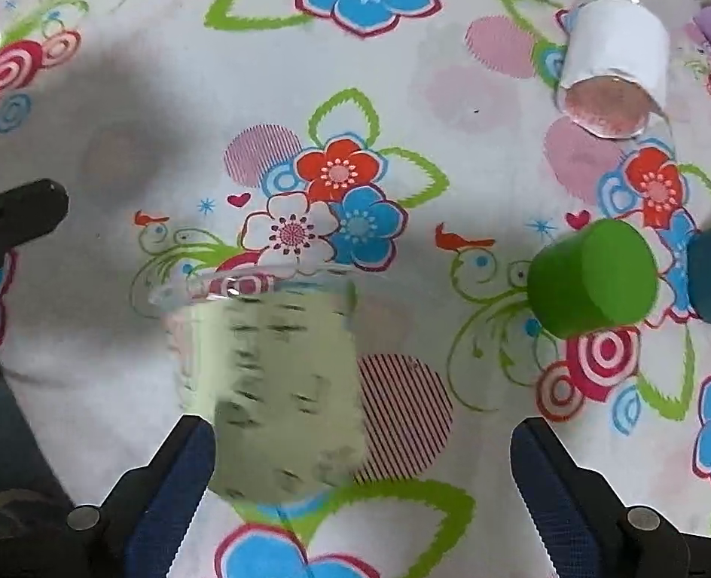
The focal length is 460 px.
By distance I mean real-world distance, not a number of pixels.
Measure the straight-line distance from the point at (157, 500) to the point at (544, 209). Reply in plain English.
approx 0.227 m
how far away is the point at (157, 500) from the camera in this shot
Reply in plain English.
I'd say 0.079 m.
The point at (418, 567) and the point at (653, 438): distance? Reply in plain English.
It's about 0.152 m.
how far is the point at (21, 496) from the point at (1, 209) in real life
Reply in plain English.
It comes to 0.300 m.
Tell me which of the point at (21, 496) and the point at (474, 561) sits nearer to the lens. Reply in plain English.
The point at (474, 561) is closest.
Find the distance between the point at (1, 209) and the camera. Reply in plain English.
Close to 0.096 m.
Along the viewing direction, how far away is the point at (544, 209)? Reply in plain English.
0.235 m.
